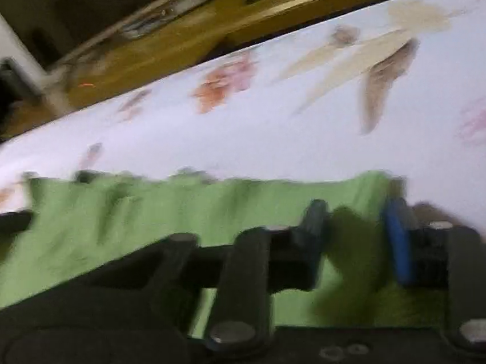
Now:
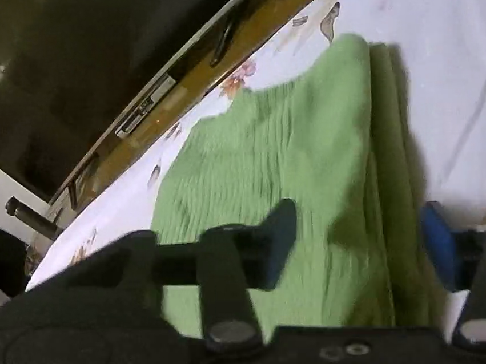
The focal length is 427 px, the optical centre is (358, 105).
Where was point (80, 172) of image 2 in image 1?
[85, 53]
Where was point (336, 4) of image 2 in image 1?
[411, 42]
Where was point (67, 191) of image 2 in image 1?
[67, 68]
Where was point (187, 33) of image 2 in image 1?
out of view
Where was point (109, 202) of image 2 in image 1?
[51, 147]
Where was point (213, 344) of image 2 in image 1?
on the gripper
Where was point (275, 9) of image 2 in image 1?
out of view
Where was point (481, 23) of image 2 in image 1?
out of view
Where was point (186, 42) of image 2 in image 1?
out of view
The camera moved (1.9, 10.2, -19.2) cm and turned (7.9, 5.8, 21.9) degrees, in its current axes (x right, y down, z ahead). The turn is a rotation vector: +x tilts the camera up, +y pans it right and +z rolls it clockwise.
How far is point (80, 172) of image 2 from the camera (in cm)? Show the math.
In image 1: (85, 53)
Lens distortion: too large to triangulate
Depth by eye ≈ 117.4 cm
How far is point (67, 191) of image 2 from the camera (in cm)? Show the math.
In image 1: (67, 68)
Lens distortion: too large to triangulate
Depth by eye ≈ 122.0 cm
